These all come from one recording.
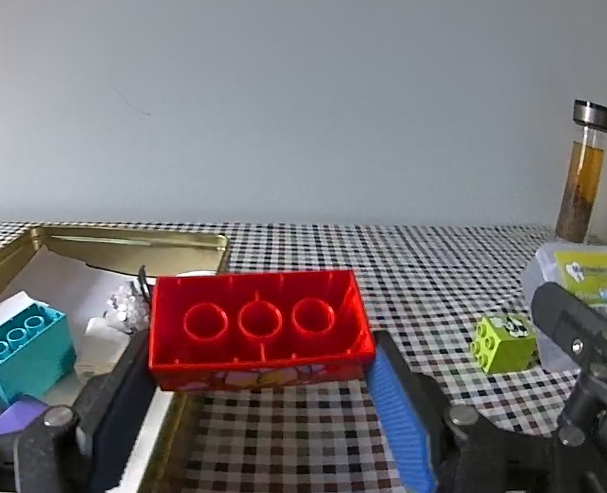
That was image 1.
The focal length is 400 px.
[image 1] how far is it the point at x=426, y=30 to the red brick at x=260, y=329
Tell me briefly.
They're about 46.5 cm apart.
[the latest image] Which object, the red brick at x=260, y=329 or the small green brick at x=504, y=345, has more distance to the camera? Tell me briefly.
The small green brick is further away.
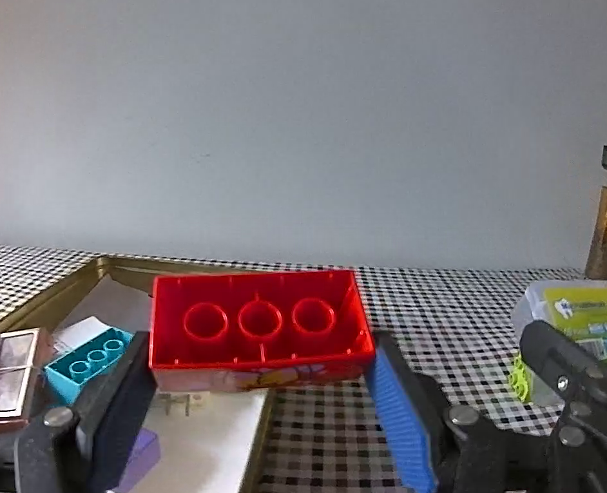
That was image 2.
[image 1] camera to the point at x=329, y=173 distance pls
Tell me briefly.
About 49.1 cm from the camera.
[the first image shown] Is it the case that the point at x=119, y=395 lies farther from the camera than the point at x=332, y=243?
no
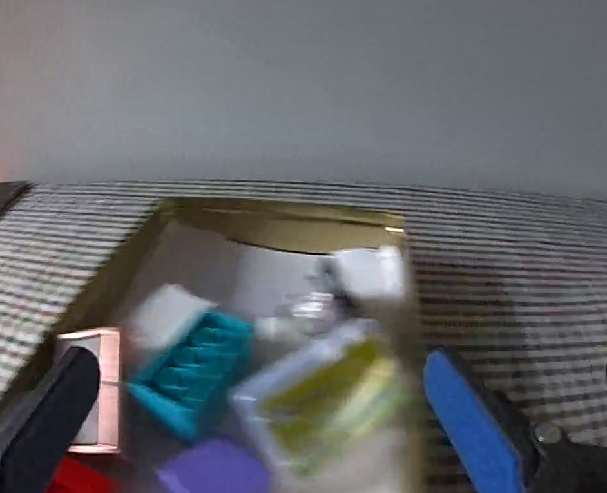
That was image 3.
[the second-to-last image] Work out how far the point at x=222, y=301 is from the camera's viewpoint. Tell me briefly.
Roughly 11.3 cm from the viewpoint.
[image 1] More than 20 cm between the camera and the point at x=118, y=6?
yes
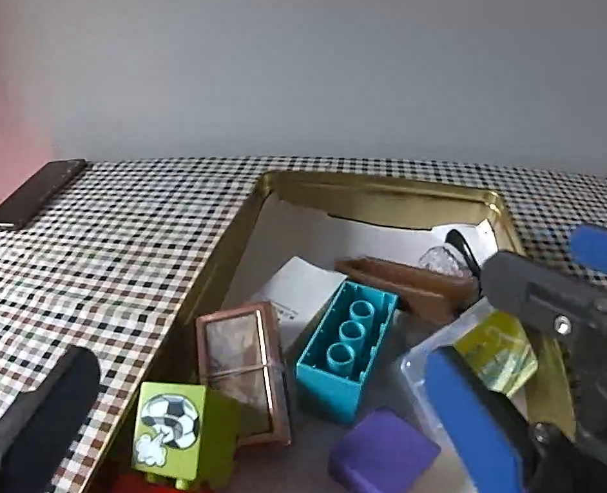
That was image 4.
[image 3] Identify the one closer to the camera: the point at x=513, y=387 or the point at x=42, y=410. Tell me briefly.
The point at x=42, y=410 is closer to the camera.
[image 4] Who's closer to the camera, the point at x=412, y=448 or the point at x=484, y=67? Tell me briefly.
The point at x=412, y=448 is nearer.
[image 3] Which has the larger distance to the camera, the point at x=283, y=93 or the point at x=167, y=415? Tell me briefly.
That would be the point at x=283, y=93.
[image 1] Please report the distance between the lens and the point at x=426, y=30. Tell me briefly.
Estimated at 42.9 cm.
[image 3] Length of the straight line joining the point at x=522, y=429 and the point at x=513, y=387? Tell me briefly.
It's about 18.2 cm.
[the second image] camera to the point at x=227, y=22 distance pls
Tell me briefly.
Estimated at 43.7 cm.
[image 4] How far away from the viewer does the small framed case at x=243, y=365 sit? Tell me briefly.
Roughly 17.4 cm.
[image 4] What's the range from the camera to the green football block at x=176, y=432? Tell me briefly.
Depth: 12.6 cm.
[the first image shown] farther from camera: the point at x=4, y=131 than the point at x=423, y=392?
yes
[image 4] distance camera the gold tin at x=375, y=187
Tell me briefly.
It's about 30.8 cm away.
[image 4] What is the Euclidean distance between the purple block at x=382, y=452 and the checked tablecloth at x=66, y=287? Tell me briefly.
26.1 cm
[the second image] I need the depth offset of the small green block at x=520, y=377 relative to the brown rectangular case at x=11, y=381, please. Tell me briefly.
by 9.4 cm
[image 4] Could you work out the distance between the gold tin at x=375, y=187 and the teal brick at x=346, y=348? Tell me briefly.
About 16.4 cm, straight-line.
